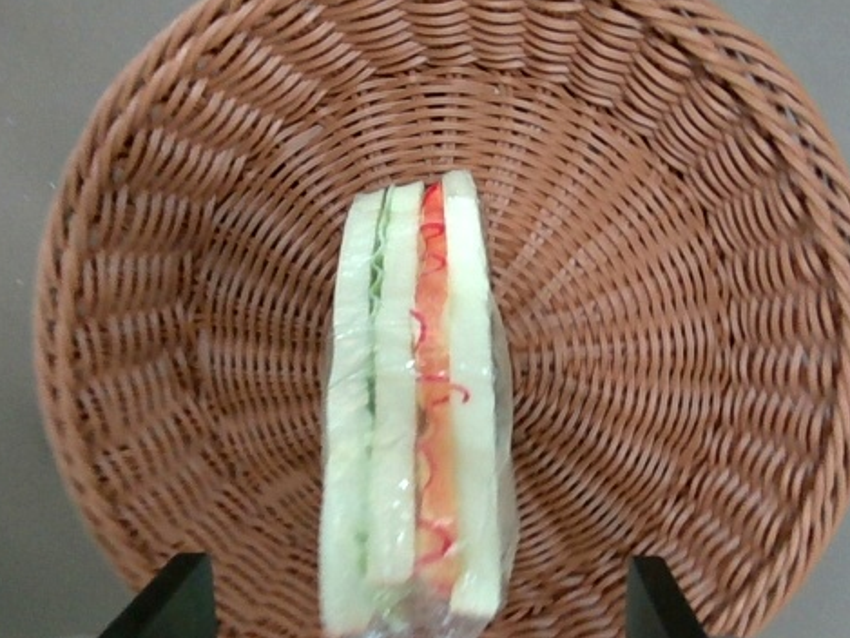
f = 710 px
Q1. Fingertips to the sandwich at (414, 423), what's the distance (centimetres)?
A1. 5 cm

